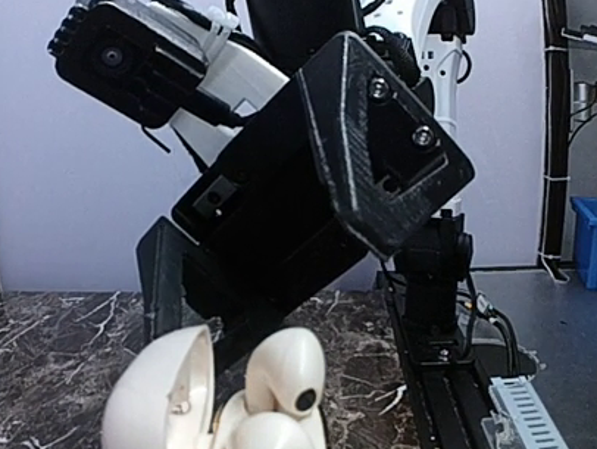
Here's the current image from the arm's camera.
(1) How far is point (541, 376) from me, looking through this camera? Tell me briefly.
Solution: The camera's distance to point (541, 376) comes out to 468 millimetres.
(2) Depth to point (152, 215), please. Use a full sentence.
Solution: Seen from the camera, point (152, 215) lies at a depth of 812 millimetres.
(3) How far into the scene is point (300, 13), counting from the camera? Tell me briefly.
Solution: The distance between the lens and point (300, 13) is 233 millimetres.
